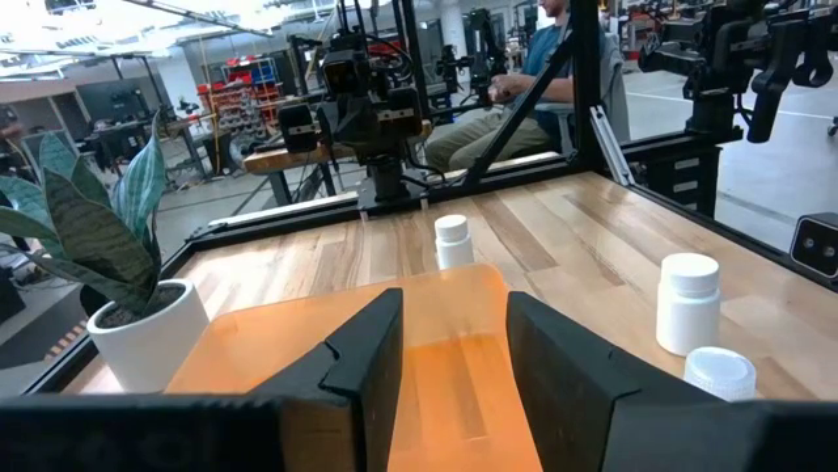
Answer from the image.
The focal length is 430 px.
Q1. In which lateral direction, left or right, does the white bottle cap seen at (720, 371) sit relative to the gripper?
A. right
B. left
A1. A

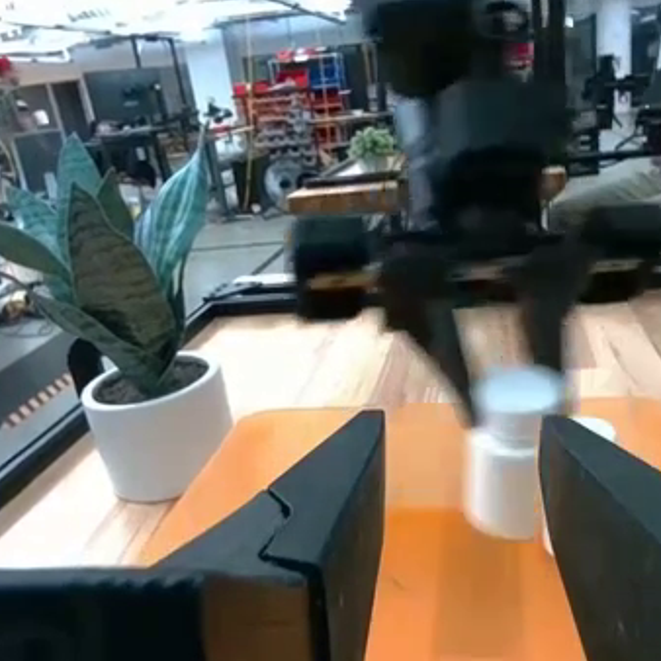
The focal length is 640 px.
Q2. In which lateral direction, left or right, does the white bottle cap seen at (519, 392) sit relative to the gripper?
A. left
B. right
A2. B

